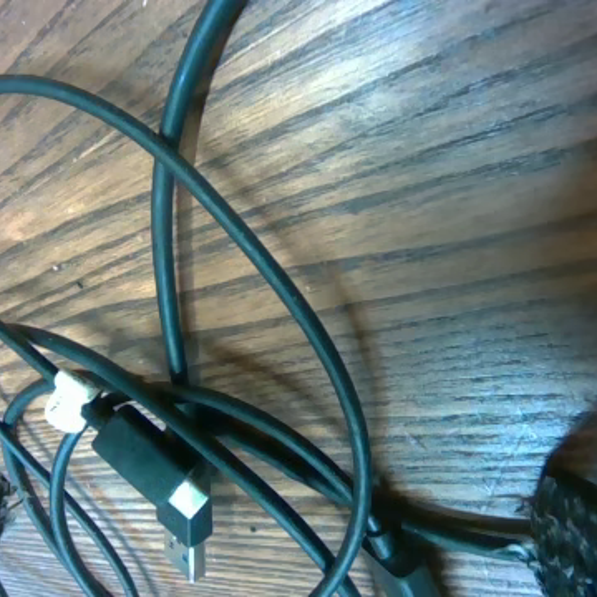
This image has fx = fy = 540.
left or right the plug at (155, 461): left
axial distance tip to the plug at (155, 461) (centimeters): 2
